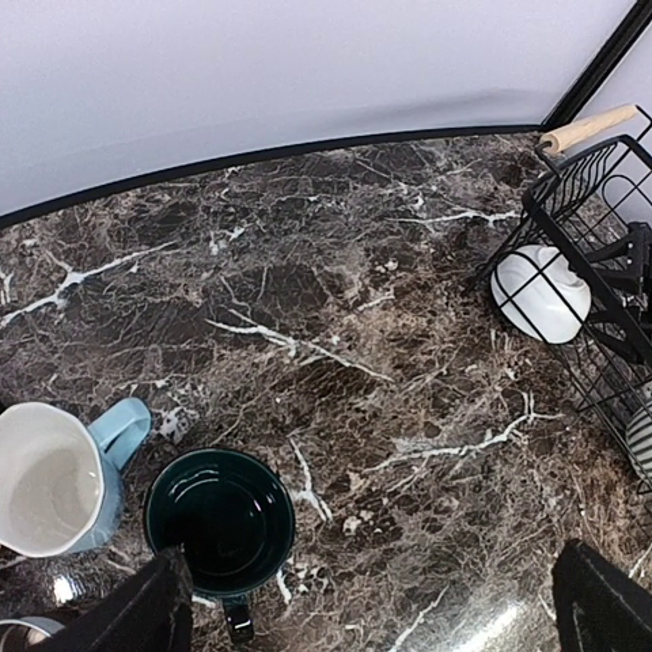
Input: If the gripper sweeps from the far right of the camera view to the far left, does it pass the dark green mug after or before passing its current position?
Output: After
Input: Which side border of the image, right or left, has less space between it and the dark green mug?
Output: Left
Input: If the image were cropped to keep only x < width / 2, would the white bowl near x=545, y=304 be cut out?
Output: Yes
